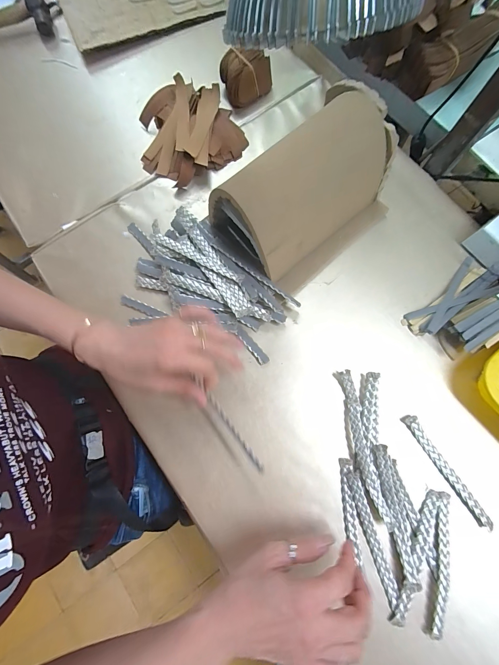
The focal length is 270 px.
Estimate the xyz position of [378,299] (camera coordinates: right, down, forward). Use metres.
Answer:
(0.170, -0.044, 0.360)

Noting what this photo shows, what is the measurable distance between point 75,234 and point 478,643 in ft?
2.175

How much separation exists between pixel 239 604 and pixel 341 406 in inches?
8.22

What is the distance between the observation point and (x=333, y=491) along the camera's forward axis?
0.309m

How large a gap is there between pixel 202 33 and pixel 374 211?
40.5 centimetres

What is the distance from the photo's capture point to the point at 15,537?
17.4 centimetres

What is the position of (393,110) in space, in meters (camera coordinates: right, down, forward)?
(0.217, -0.334, 0.411)

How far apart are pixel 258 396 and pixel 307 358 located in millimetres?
77

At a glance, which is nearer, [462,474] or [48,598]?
[462,474]

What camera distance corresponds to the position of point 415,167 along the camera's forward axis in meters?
0.394

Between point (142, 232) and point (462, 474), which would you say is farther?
point (142, 232)

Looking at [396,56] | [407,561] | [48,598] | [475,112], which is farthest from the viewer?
[48,598]

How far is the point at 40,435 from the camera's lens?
0.247 meters

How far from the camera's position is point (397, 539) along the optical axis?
11.49 inches

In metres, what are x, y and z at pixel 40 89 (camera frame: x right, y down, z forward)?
(-0.341, -0.396, 0.447)

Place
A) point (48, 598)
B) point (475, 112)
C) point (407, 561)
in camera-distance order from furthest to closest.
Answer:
point (48, 598) → point (475, 112) → point (407, 561)

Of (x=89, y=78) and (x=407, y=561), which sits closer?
(x=407, y=561)

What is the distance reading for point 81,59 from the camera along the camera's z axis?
0.440 meters

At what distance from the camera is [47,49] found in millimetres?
450

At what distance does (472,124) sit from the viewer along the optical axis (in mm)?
322

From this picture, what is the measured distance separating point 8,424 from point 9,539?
2.97 inches

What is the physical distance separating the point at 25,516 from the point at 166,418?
153mm

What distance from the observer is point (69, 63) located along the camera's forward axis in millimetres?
444
